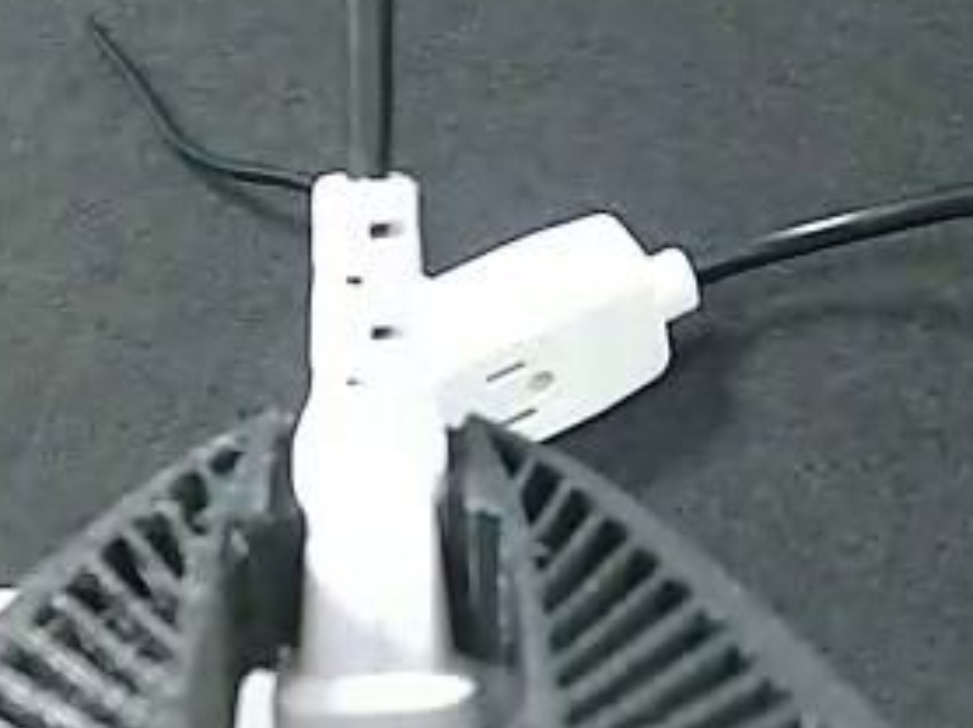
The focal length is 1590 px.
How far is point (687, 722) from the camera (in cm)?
9.6
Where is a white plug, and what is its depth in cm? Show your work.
Pixel: (540, 334)
Edges: (519, 238), (599, 413)
Size in pixels = √((599 − 519)² + (413 − 238)²) = 192 px
Real size ≈ 3.1 cm
Distance = focal length × real size ÷ size in pixels = 1590 × 3.1 ÷ 192 = 25.7 cm
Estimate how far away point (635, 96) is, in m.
0.317
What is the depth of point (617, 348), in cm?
25.5
